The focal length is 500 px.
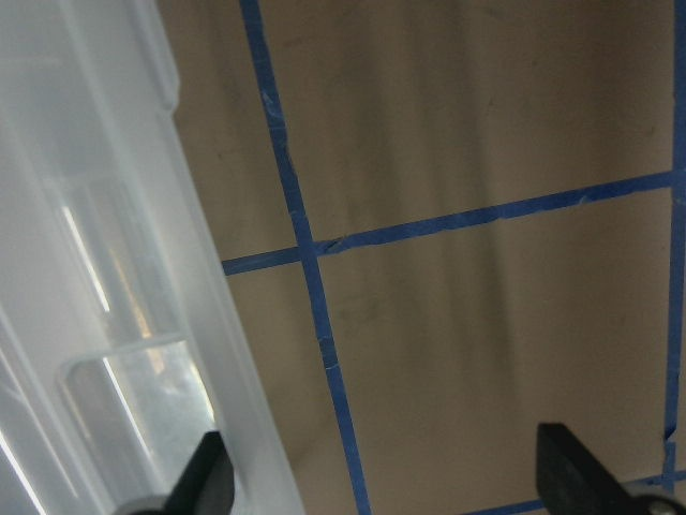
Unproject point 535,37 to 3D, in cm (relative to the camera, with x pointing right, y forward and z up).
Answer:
(10.7, 28.0, 12.4)

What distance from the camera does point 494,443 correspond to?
1.210 ft

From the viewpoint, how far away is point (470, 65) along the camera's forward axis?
283 millimetres

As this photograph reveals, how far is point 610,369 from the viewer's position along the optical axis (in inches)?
13.90

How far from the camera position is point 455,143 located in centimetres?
29.7

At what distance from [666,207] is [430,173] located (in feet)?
0.508

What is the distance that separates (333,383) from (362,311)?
0.057 meters

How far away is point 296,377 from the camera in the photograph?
1.123 ft

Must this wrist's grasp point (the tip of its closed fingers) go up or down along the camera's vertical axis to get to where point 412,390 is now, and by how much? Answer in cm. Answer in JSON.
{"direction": "down", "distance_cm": 3.5}

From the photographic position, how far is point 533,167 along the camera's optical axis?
30.4 centimetres

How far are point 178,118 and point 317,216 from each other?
9.8 cm

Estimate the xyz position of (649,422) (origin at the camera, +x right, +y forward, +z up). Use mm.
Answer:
(226, 369, -123)

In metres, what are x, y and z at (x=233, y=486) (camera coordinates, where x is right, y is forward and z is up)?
(-0.033, 0.146, -0.067)

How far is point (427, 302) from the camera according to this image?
0.329 meters

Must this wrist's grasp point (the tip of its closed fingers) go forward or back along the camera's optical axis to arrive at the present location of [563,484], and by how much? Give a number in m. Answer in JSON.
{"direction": "back", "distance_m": 0.033}

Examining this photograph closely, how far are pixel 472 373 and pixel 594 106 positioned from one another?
18.8cm

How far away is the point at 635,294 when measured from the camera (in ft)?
1.098

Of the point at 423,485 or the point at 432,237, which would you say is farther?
the point at 423,485

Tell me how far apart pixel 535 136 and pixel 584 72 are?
4.4cm

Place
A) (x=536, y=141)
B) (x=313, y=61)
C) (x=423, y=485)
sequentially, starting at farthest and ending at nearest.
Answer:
(x=423, y=485)
(x=536, y=141)
(x=313, y=61)

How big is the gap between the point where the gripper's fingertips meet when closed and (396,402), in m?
0.200

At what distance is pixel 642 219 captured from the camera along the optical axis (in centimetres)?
31.8

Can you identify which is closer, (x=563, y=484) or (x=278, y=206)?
(x=563, y=484)

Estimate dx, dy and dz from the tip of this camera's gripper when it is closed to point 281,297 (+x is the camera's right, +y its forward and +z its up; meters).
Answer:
(-0.053, 0.163, 0.032)

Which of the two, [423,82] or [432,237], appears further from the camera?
[432,237]

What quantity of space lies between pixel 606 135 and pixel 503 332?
13.9 centimetres

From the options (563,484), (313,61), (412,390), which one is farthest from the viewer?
(412,390)
